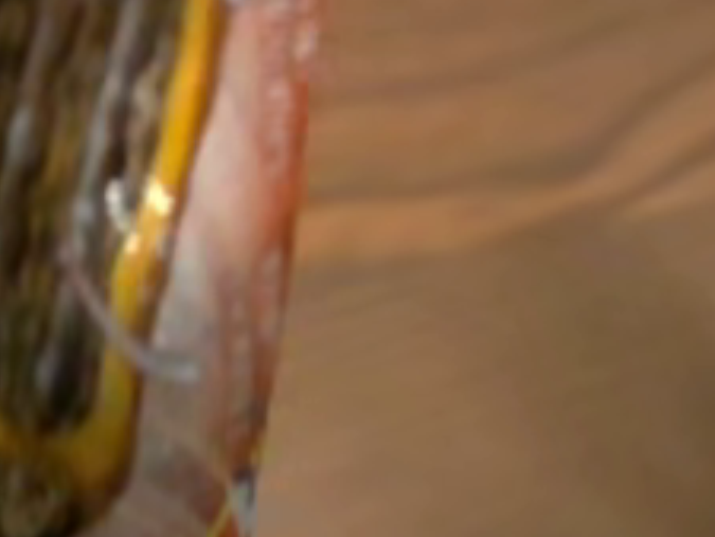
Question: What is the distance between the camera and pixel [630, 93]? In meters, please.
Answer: 0.353 m from the camera.

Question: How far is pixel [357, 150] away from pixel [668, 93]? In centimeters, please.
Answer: About 12.6 cm, straight-line.

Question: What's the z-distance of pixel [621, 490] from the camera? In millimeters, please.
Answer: That's 326 mm.

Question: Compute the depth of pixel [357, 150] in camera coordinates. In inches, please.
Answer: About 11.3 in from the camera.

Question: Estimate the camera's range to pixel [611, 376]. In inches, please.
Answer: The camera is 13.0 in from pixel [611, 376].

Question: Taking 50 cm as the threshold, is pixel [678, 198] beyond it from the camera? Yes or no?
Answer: No

